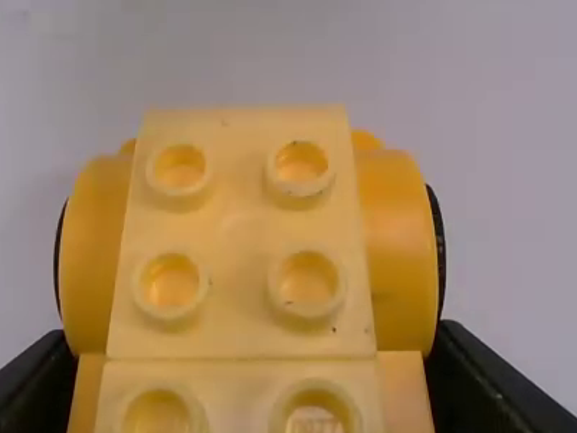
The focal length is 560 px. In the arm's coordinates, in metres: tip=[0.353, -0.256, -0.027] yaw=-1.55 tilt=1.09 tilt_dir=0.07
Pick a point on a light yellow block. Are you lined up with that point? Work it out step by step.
Light yellow block: at (243, 263)
Where the gripper would land if lowered straight down: (251, 358)
Offset right in the image ≈ 0.002 m
Offset up in the image ≈ 0.002 m
Image right, in the arm's axes = (cos(yaw), sin(yaw)) = (cos(-1.55), sin(-1.55)) = (0.021, -1.000)
Image up, in the arm's axes = (-sin(yaw), cos(yaw)) = (1.000, 0.021)
Move = offset right × image right + offset up × image up = 0.002 × (0.021, -1.000) + 0.002 × (1.000, 0.021) = (0.002, -0.002) m
New position = tip + move = (0.353, -0.256) + (0.002, -0.002) = (0.355, -0.258) m
Distance to move = √(0.002² + (-0.002)²) = 0.003 m
Lined up (within 0.02 m)? 0.003 < 0.02, so yes
